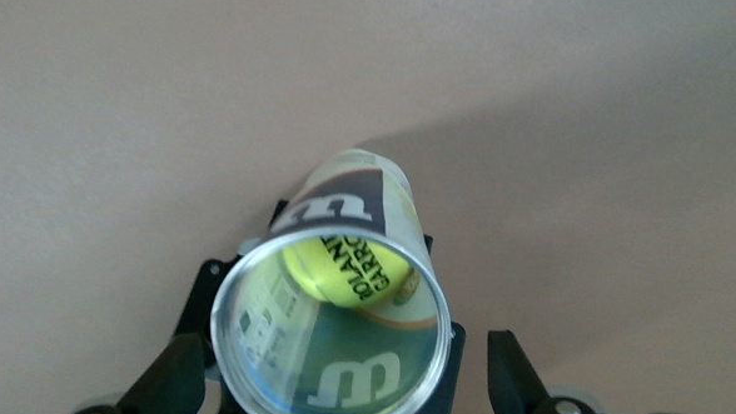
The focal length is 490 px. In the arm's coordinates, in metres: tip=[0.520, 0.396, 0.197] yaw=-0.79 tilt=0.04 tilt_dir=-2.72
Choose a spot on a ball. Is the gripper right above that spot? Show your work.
Ball: at (347, 270)
Where the gripper would land: (353, 291)
Offset right in the picture ≈ -0.002 m
Offset up in the picture ≈ 0.009 m
Picture right, in the arm's axes = (cos(yaw), sin(yaw)) = (cos(-0.79), sin(-0.79)) = (0.704, -0.710)
Picture up, in the arm's axes = (-sin(yaw), cos(yaw)) = (0.710, 0.704)
Move = offset right × picture right + offset up × picture up = -0.002 × (0.704, -0.710) + 0.009 × (0.710, 0.704) = (0.005, 0.008) m
New position = tip + move = (0.520, 0.396) + (0.005, 0.008) = (0.525, 0.404) m
Length of the move = √(0.005² + 0.008²) = 0.009 m
Lined up (within 0.02 m)? 0.009 < 0.02, so yes
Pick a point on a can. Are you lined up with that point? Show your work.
Can: at (332, 363)
Where the gripper would land: (353, 291)
Offset right in the picture ≈ -0.007 m
Offset up in the picture ≈ -0.018 m
Picture right, in the arm's axes = (cos(yaw), sin(yaw)) = (cos(-0.79), sin(-0.79)) = (0.704, -0.710)
Picture up, in the arm's axes = (-sin(yaw), cos(yaw)) = (0.710, 0.704)
Move = offset right × picture right + offset up × picture up = -0.007 × (0.704, -0.710) + (-0.018) × (0.710, 0.704) = (-0.018, -0.008) m
New position = tip + move = (0.520, 0.396) + (-0.018, -0.008) = (0.502, 0.388) m
Length of the move = √((-0.018)² + (-0.008)²) = 0.01970 m
Lined up (within 0.02 m)? 0.01970 < 0.02, so yes
